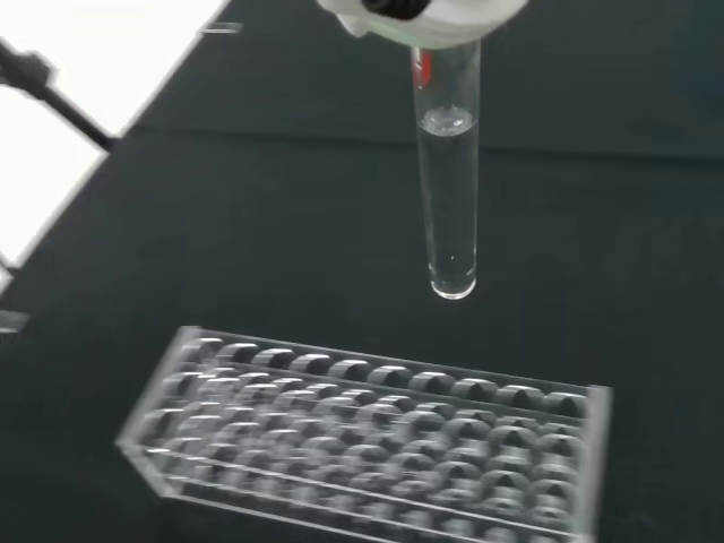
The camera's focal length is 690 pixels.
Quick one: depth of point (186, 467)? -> 436 millimetres from the camera.
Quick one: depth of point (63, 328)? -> 529 millimetres from the camera.
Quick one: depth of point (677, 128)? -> 599 millimetres from the camera.
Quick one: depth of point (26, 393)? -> 494 millimetres from the camera.
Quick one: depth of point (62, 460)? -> 454 millimetres from the camera.
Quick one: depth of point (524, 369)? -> 460 millimetres from the camera.
